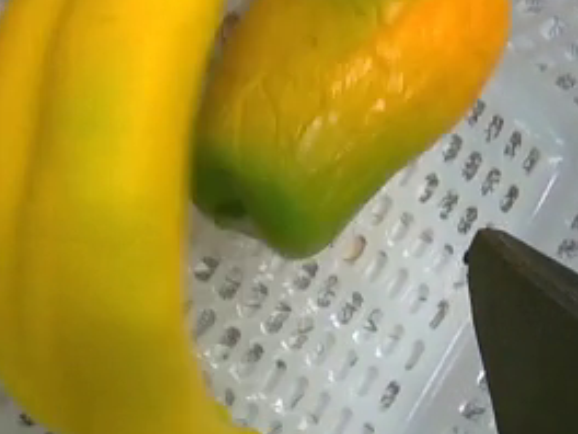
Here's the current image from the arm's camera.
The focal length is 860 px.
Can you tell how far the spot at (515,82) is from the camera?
~11.8 inches.
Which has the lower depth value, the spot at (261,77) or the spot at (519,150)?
The spot at (261,77).
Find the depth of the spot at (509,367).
~5.2 inches.
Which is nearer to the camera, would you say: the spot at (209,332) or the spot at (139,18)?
The spot at (139,18).
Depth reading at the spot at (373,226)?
~11.3 inches.
